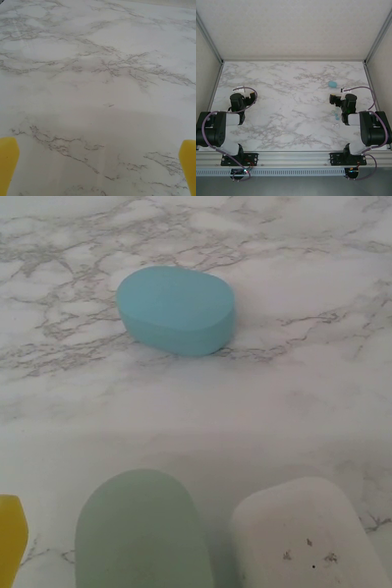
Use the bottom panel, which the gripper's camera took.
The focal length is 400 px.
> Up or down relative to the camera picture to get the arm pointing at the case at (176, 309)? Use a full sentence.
The gripper, to aim squarely at the case at (176, 309), must move in the image up.
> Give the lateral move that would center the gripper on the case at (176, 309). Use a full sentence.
With respect to the gripper tips, the lateral displacement of the case at (176, 309) is 2.1 centimetres to the left.
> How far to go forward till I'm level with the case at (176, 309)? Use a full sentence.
The fingertips would draw even with the case at (176, 309) after a forward move of 11.2 centimetres.
